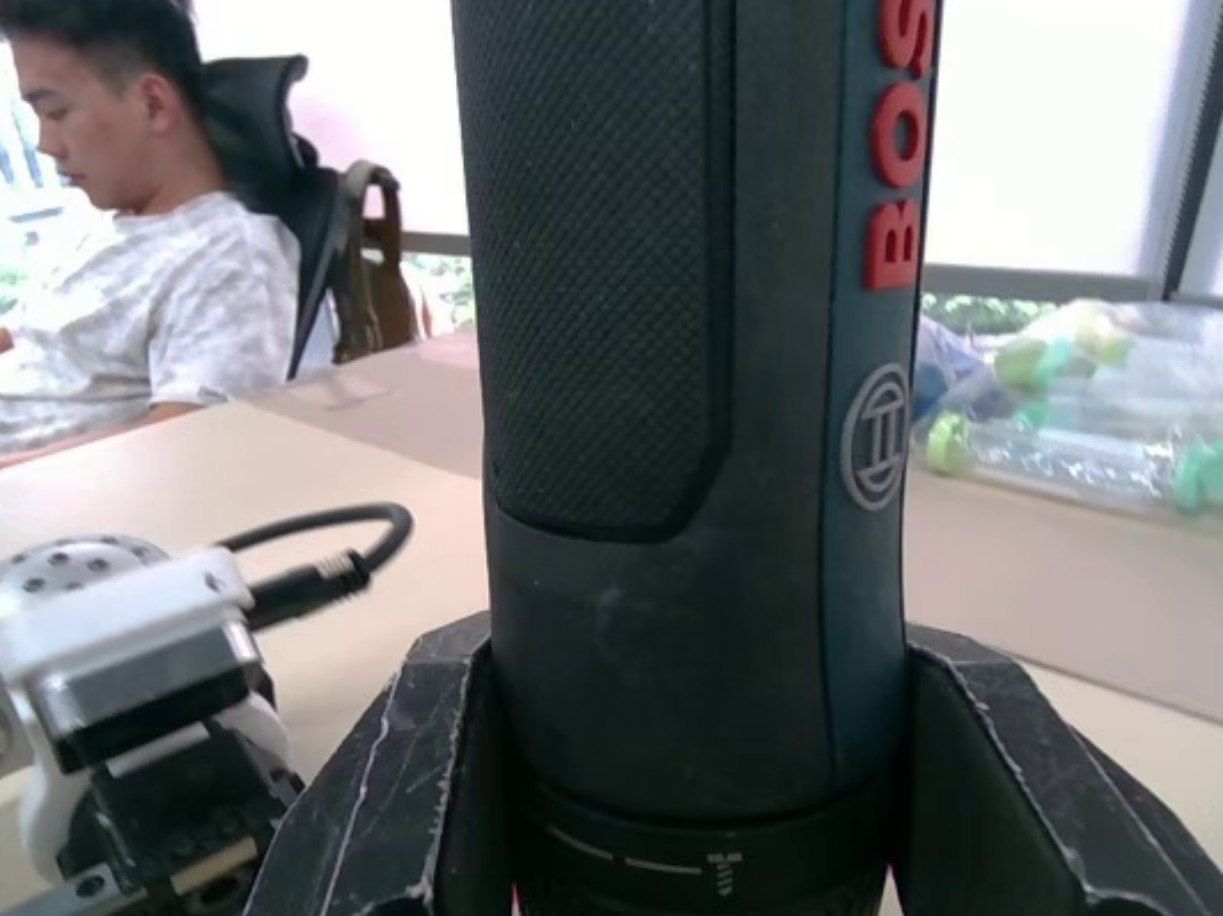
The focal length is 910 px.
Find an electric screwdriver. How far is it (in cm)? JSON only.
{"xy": [696, 166], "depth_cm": 5.8}
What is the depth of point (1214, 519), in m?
0.449
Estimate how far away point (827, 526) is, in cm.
6.7
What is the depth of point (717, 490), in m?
0.064
